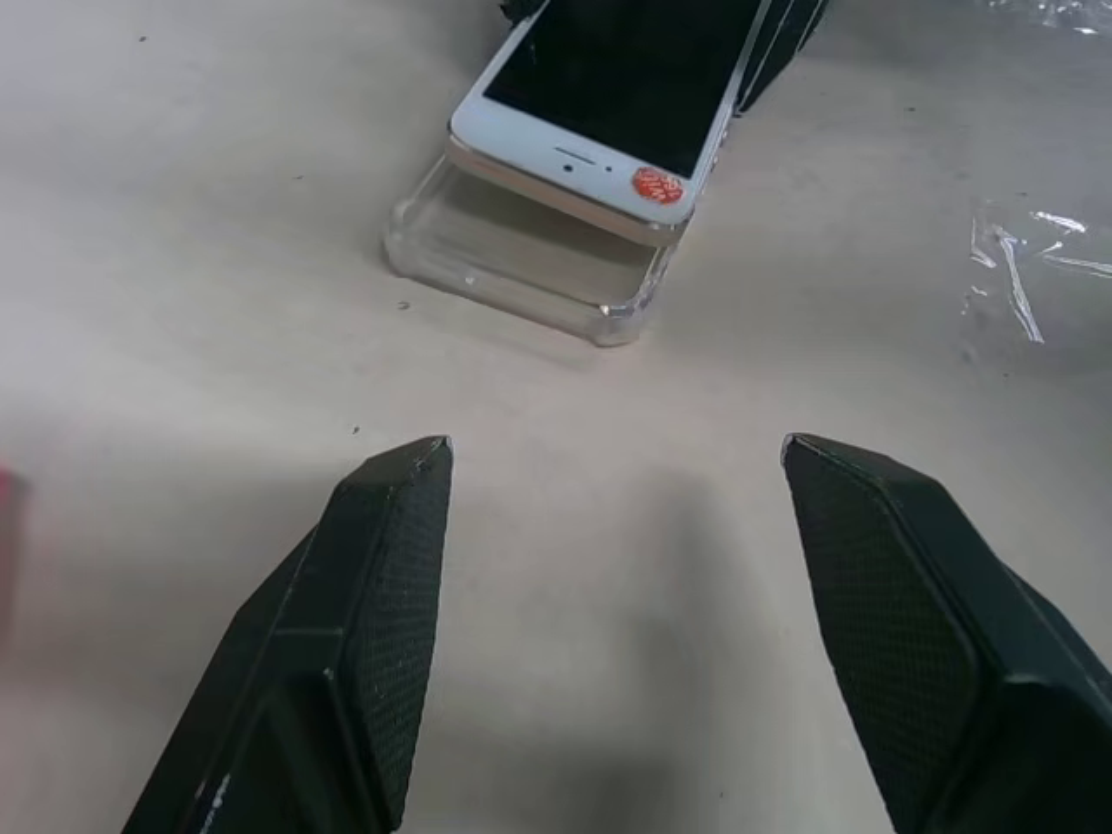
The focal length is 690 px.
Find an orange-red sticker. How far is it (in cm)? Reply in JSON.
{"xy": [654, 183], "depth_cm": 14.3}
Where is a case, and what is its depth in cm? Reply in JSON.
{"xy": [469, 238], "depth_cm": 15.4}
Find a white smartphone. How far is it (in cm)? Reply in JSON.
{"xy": [603, 99], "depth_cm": 15.5}
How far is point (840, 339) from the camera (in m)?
0.148
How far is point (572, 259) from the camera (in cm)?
15.4
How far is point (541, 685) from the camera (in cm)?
10.5
